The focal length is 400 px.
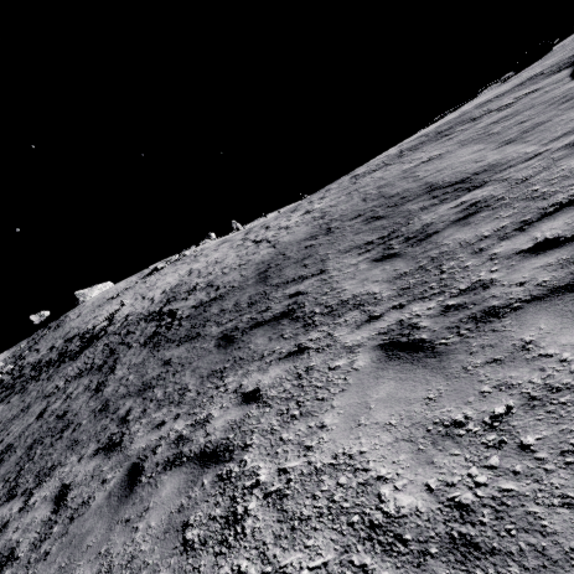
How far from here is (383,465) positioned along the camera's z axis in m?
2.94

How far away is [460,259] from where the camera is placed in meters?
5.72

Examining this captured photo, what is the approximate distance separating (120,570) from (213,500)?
1.01 metres

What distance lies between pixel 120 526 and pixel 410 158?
1882 cm

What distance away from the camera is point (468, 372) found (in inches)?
131

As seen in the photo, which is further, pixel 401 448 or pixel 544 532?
pixel 401 448

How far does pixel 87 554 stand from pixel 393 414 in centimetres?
368

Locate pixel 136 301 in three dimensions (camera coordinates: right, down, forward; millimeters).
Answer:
(-11523, 1039, 30278)

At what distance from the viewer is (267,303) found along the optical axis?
409 inches

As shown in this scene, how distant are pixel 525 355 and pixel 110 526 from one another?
467 centimetres

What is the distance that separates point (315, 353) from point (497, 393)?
10.1 feet

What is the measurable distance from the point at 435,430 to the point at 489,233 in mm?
3964

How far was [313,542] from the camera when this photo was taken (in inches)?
106

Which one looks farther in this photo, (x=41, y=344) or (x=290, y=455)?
(x=41, y=344)

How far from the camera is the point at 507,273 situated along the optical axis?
14.5 ft

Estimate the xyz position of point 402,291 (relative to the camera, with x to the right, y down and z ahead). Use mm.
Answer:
(1721, 49, 6050)

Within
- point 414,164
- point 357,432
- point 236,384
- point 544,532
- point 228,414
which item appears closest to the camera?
point 544,532

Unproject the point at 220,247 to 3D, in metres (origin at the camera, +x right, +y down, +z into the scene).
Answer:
(-5.90, -3.57, 34.34)

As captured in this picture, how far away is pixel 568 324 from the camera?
10.1 ft

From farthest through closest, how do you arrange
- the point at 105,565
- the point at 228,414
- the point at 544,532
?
the point at 228,414
the point at 105,565
the point at 544,532

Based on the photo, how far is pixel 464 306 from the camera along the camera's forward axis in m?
4.38

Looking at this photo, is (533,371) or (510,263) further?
(510,263)

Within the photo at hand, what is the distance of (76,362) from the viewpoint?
19.5 metres
